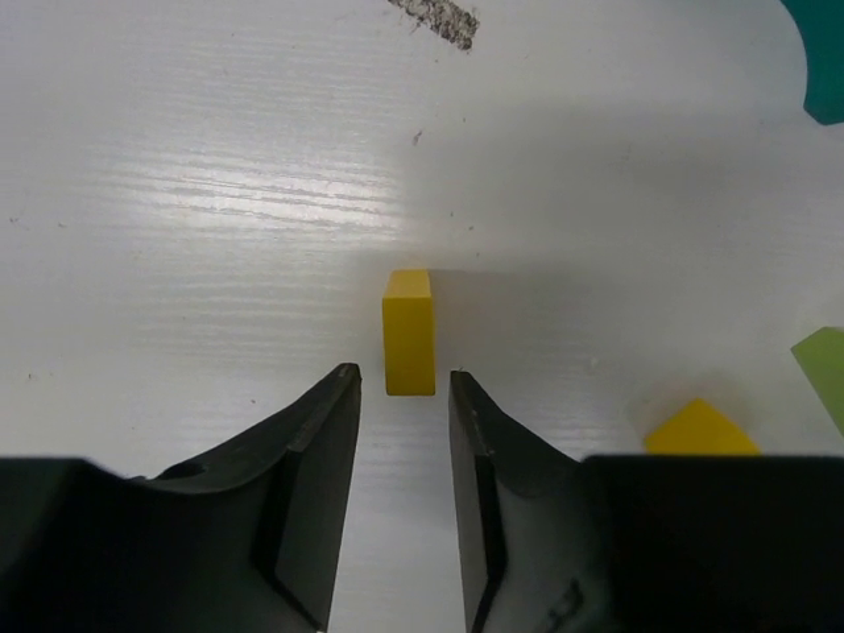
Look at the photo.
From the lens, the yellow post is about 12 centimeters away.
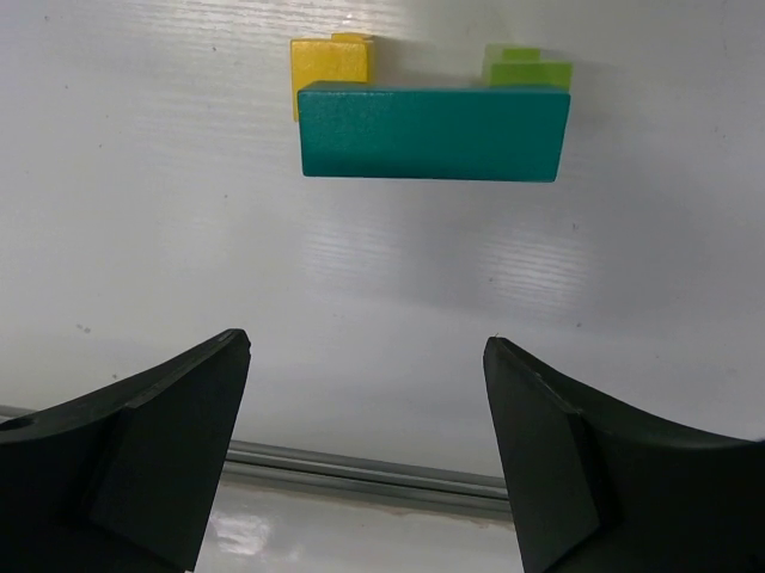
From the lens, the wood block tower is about 13 centimeters away.
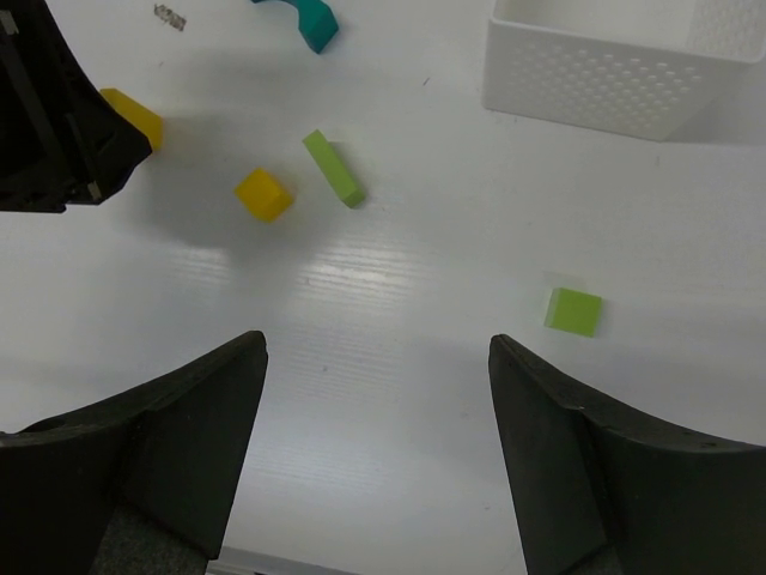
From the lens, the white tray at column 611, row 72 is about 23 centimeters away.
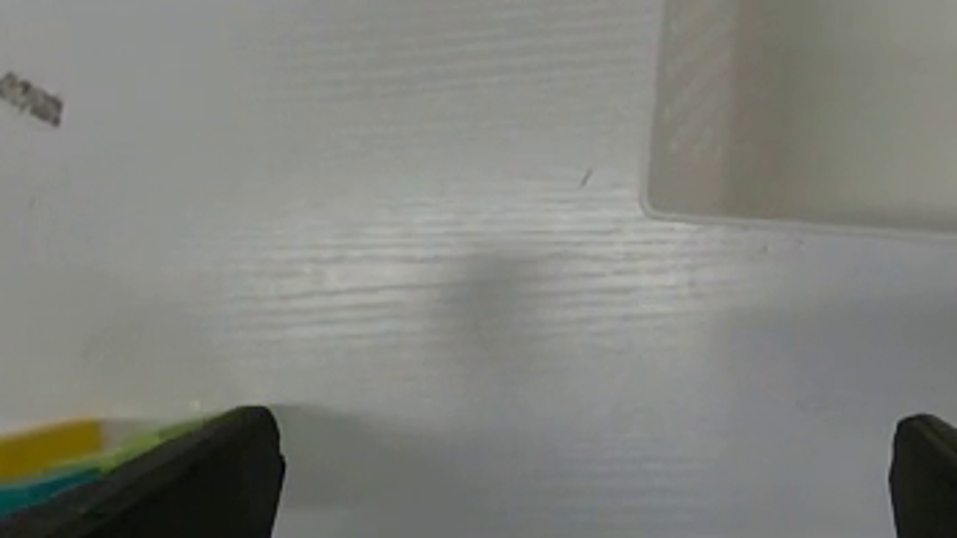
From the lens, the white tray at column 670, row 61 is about 31 centimeters away.
